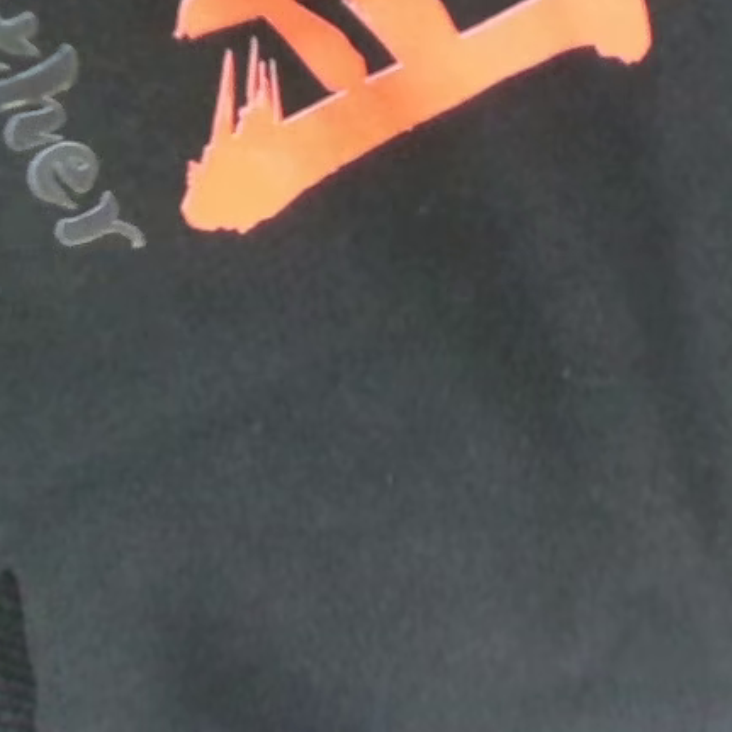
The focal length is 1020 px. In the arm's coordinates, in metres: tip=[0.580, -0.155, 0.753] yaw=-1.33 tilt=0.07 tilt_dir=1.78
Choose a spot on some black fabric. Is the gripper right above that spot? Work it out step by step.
Black fabric: pixel (530, 433)
Where the gripper would land: (434, 470)
Error right in the picture ≈ 0.013 m
Error up in the picture ≈ 0.006 m
Picture right, in the arm's axes = (cos(yaw), sin(yaw)) = (cos(-1.33), sin(-1.33)) = (0.238, -0.971)
Picture up, in the arm's axes = (-sin(yaw), cos(yaw)) = (0.971, 0.238)
Move = error right × picture right + error up × picture up = 0.013 × (0.238, -0.971) + 0.006 × (0.971, 0.238) = (0.009, -0.011) m
New position = tip + move = (0.580, -0.155) + (0.009, -0.011) = (0.589, -0.166) m
Distance to move = √(0.009² + (-0.011)²) = 0.014 m
Lined up (within 0.02 m)? 0.014 < 0.02, so yes
